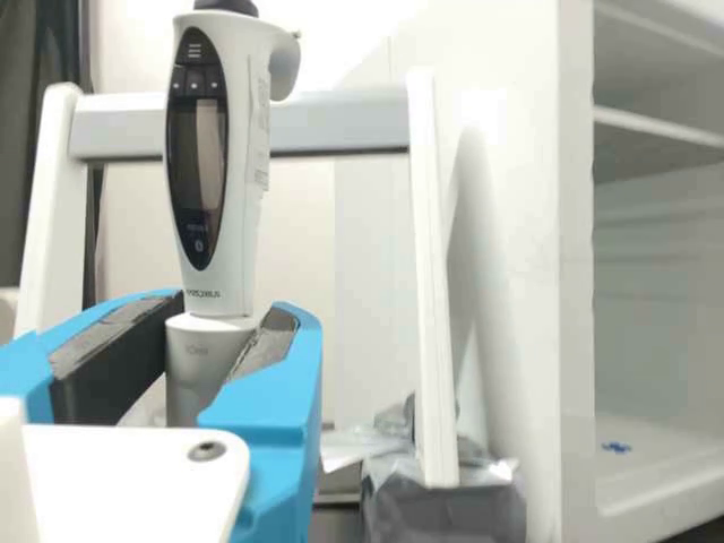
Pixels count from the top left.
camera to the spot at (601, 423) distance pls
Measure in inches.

Around 20.4 in

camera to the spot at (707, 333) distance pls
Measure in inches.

Around 20.0 in

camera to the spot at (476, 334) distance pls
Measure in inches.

Around 15.0 in

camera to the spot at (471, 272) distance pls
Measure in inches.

Around 15.2 in

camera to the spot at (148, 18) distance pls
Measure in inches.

Around 45.3 in

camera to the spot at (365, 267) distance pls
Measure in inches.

Around 21.3 in

